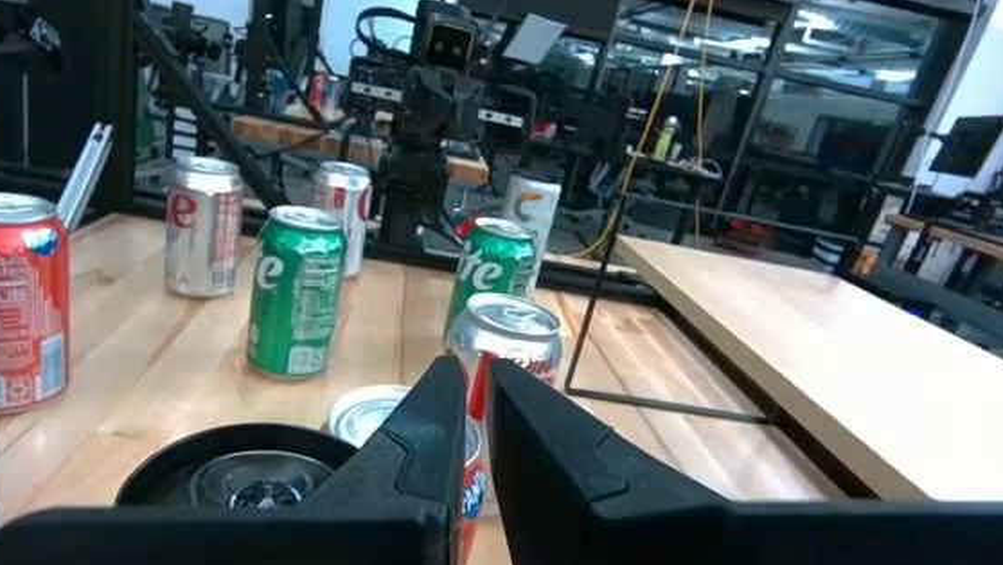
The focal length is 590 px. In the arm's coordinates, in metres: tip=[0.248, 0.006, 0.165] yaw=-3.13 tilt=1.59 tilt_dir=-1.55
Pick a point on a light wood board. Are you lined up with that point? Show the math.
Light wood board: pixel (885, 384)
Going straight down, the gripper lands: below the image
Error right in the image ~ 0.209 m
Error up in the image ~ 0.144 m
Image right, in the arm's axes = (cos(yaw), sin(yaw)) = (cos(-3.13), sin(-3.13)) = (-1.000, -0.012)
Image up, in the arm's axes = (-sin(yaw), cos(yaw)) = (0.012, -1.000)
Move = error right * image right + error up * image up = 0.209 * (-1.000, -0.012) + 0.144 * (0.012, -1.000) = (-0.207, -0.147) m
Goal = tip + move = (0.248, 0.006) + (-0.207, -0.147) = (0.041, -0.141) m
Distance to move = sqrt((-0.207)**2 + (-0.147)**2) = 0.254 m
Lined up (within 0.02 m)? 0.254 >= 0.02, so no
